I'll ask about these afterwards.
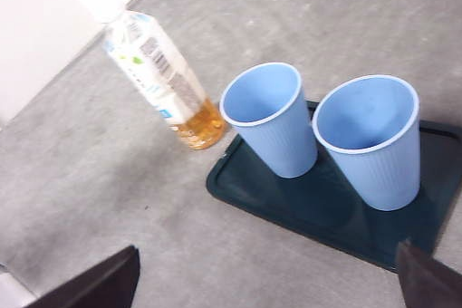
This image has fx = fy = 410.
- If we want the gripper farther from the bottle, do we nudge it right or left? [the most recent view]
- right
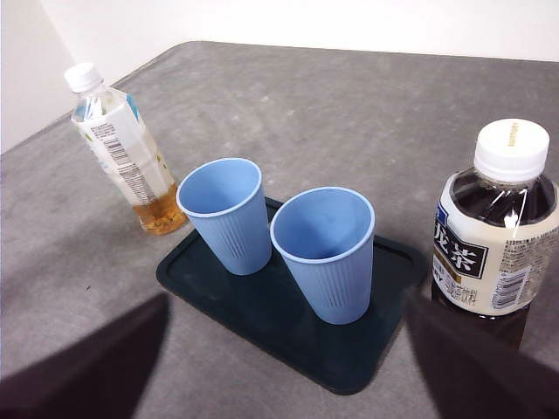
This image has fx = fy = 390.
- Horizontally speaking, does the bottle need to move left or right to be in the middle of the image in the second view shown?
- right
